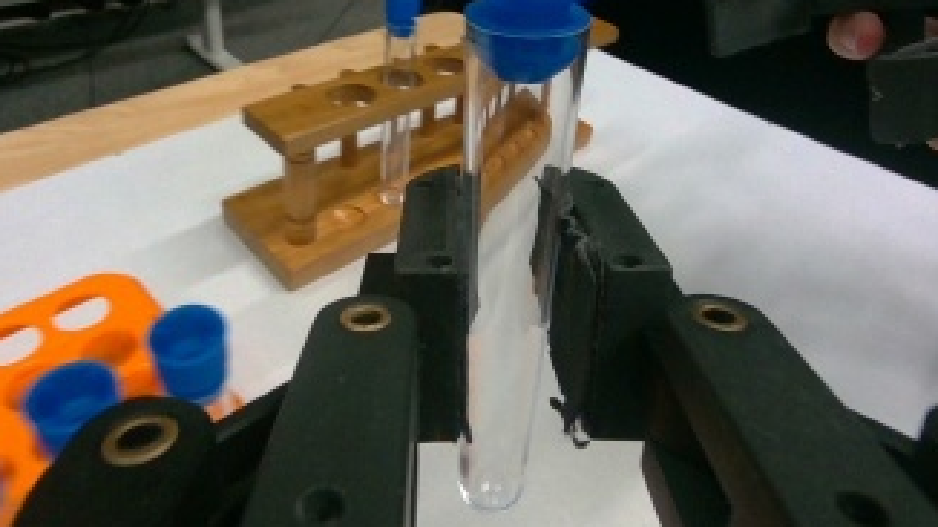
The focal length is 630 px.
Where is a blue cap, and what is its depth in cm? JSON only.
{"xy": [188, 329], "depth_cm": 13.3}
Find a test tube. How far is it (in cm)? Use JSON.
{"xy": [401, 76], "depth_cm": 30.4}
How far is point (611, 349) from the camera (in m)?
0.075
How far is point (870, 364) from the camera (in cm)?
30.0
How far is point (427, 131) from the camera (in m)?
0.396
